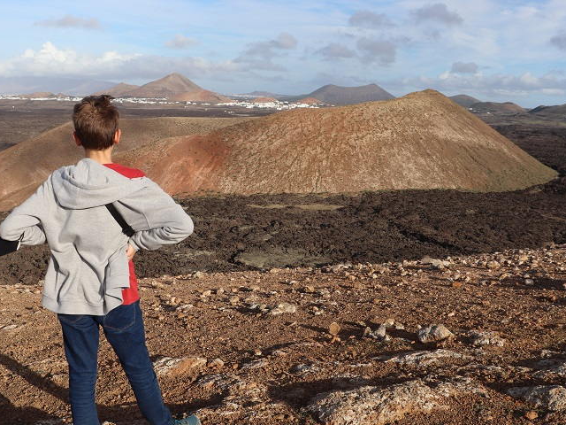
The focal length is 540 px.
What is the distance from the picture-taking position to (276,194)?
2442 centimetres

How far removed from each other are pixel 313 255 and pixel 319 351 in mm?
11030

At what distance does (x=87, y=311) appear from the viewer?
8.60ft

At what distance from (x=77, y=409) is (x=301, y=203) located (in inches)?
787

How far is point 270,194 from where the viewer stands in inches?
962

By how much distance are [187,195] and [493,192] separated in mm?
14549

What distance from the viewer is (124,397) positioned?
392 centimetres

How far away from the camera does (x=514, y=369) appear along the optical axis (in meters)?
3.91

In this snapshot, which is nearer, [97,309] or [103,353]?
[97,309]

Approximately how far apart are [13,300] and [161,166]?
19412 mm

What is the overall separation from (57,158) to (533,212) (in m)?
26.2

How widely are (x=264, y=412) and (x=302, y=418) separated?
25 cm

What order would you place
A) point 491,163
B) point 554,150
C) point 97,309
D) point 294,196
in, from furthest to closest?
point 554,150 > point 491,163 > point 294,196 > point 97,309

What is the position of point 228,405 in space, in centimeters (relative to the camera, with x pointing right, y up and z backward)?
(-36, -128, -353)

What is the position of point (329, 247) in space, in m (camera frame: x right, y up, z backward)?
(1.40, -1.06, -16.29)

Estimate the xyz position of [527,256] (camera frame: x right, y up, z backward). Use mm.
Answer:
(4192, -751, -9377)

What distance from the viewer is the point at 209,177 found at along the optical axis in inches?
1018

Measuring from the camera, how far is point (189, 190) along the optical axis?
24990 millimetres

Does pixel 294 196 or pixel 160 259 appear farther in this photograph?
pixel 294 196

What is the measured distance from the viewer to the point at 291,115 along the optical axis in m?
29.9

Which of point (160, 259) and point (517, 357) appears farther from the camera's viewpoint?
point (160, 259)

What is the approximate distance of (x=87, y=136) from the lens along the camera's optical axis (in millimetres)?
2575

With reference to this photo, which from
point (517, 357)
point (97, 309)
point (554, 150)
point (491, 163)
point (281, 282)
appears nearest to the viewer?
point (97, 309)
